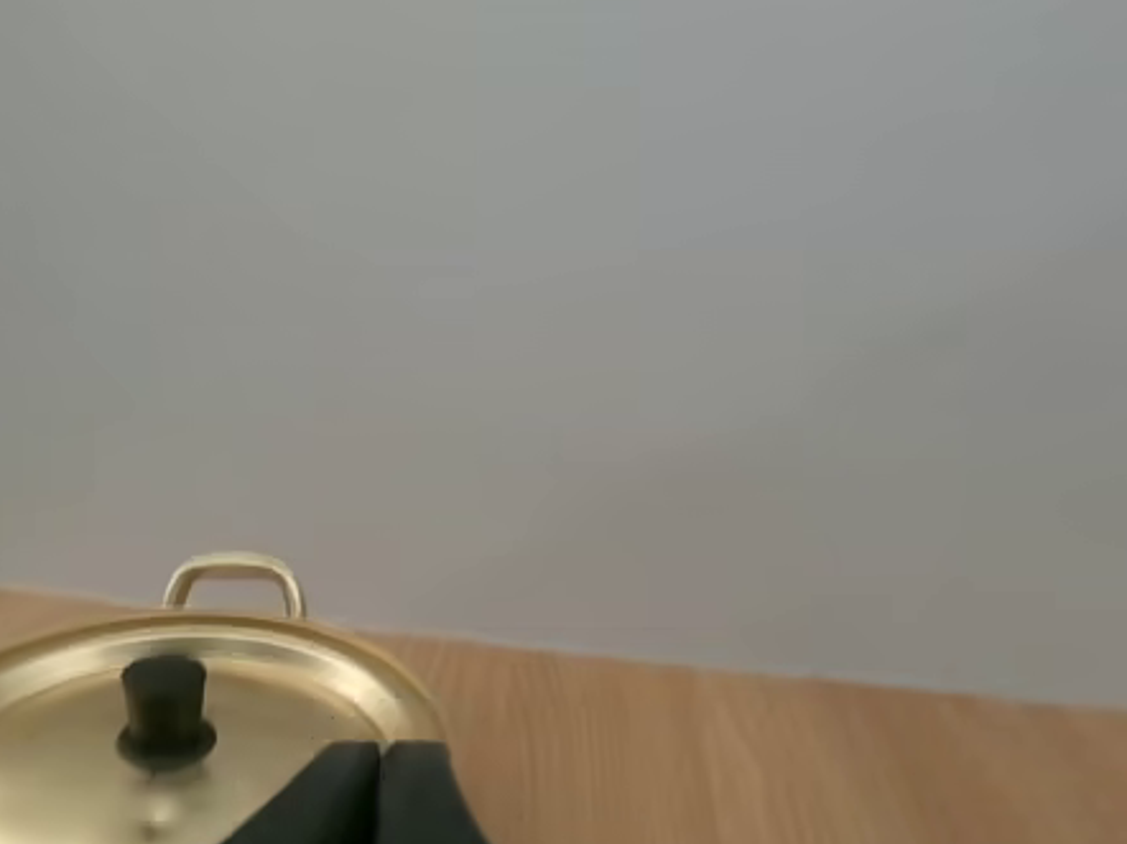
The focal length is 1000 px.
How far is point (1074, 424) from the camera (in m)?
0.447
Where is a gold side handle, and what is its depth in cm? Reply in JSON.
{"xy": [240, 567], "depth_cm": 37.6}
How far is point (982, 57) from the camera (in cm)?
39.5
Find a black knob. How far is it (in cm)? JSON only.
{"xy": [167, 733], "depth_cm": 27.2}
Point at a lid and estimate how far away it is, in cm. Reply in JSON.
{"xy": [54, 778], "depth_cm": 26.6}
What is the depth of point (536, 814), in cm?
38.3
